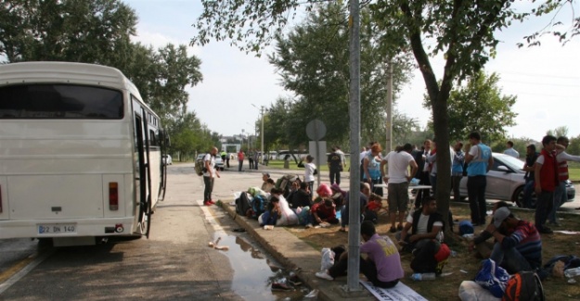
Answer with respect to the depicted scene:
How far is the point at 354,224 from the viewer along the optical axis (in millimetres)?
5320

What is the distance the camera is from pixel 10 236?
654 centimetres

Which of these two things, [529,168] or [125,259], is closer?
[125,259]

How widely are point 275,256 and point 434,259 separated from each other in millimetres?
2935

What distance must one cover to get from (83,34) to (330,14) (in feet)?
88.9

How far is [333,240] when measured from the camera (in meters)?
8.68

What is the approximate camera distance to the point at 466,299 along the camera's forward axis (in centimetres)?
489

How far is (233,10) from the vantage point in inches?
385

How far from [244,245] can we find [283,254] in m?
1.69

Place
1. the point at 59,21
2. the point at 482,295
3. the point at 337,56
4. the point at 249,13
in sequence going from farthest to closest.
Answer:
1. the point at 59,21
2. the point at 337,56
3. the point at 249,13
4. the point at 482,295

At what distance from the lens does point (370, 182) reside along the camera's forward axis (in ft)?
39.4

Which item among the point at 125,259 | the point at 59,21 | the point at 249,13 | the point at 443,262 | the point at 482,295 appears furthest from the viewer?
the point at 59,21

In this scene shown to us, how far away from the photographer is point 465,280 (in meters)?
5.87

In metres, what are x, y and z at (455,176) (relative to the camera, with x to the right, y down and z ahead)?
(4.61, 0.72, 12.69)

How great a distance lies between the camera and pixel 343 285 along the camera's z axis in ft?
18.4

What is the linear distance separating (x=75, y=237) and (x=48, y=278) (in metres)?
0.76

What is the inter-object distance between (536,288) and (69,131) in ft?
21.0

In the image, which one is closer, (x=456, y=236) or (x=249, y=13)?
(x=456, y=236)

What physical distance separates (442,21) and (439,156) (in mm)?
2259

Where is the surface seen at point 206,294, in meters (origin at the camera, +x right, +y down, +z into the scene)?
(-1.05, 1.83, 5.74)

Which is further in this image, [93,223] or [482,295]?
[93,223]

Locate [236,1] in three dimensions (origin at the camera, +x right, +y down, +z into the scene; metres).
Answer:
(-1.14, -3.17, 9.64)

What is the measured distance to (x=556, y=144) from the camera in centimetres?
933
